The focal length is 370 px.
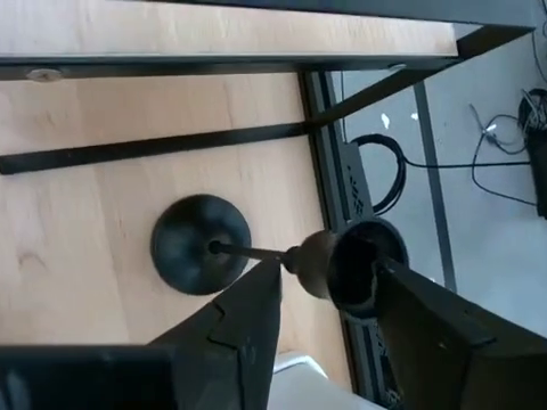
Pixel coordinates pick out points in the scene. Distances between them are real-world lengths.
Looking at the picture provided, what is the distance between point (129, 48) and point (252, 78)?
0.187 meters

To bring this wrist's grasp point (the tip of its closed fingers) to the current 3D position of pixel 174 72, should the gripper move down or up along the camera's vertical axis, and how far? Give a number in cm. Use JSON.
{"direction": "up", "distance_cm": 6.0}

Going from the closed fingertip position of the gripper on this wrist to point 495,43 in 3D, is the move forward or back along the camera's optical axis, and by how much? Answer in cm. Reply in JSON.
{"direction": "forward", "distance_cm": 4.4}

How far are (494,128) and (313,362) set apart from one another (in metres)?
1.914

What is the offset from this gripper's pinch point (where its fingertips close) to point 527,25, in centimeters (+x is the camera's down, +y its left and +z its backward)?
(-8.7, -8.0, -2.6)

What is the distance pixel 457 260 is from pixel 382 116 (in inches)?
29.05

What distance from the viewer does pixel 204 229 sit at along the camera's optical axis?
9.95 inches

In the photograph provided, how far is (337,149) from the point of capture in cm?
28.7

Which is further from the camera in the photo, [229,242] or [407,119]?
[407,119]

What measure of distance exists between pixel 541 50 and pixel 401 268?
2587 millimetres

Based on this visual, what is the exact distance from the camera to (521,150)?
6.168ft

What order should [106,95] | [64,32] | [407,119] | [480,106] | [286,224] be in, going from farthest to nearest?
1. [480,106]
2. [407,119]
3. [286,224]
4. [106,95]
5. [64,32]

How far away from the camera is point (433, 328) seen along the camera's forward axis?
0.067 m

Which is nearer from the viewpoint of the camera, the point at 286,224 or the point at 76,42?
the point at 76,42

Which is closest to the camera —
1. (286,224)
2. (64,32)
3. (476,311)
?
(476,311)

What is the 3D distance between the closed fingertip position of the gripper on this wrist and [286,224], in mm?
178

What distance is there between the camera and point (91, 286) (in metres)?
0.226

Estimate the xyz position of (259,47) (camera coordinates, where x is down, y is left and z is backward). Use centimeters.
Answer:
(-5.1, 0.5, -11.9)

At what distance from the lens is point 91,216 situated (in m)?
0.228

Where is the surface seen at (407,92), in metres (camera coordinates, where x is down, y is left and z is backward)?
(-0.470, -0.561, -1.520)

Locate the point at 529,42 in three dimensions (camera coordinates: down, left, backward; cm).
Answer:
(-89.5, -140.8, -195.7)

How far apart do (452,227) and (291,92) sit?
5.069ft

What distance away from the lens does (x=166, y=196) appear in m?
0.248

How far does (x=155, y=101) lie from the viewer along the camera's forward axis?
0.247 metres

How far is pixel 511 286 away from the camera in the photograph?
1792 mm

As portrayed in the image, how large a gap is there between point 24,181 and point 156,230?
7.7 cm
